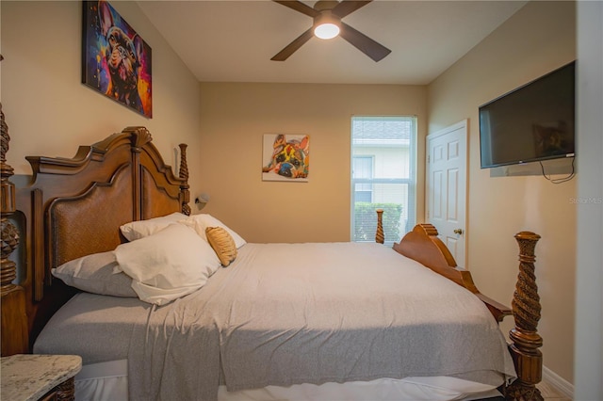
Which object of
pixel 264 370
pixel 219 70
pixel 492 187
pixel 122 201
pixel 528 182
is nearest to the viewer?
pixel 264 370

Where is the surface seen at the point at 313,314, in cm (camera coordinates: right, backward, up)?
(5, -109, -49)

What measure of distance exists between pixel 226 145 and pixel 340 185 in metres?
1.59

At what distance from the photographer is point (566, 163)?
1643 mm

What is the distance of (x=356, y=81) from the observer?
3254 millimetres

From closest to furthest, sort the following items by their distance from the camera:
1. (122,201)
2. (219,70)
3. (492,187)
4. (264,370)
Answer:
1. (264,370)
2. (122,201)
3. (492,187)
4. (219,70)

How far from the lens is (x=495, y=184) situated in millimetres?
2248

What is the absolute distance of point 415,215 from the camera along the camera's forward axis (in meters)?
3.42

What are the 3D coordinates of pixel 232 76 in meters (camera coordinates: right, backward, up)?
(-0.86, -3.14, 1.54)

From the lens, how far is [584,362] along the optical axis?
604mm

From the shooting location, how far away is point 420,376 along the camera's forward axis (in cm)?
105

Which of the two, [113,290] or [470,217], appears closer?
[113,290]

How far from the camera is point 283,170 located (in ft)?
10.9

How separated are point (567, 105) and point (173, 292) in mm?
2384

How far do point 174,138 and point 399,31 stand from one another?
237 cm

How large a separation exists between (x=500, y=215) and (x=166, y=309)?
2581mm

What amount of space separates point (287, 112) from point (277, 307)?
2.73 m

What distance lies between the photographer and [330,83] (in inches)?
130

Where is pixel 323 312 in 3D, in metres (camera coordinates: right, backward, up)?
(0.10, -1.11, -0.49)

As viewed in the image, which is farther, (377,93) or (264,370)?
(377,93)

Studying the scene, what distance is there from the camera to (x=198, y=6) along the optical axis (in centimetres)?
193

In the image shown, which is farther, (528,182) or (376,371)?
(528,182)

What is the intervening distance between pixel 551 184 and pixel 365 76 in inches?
86.2
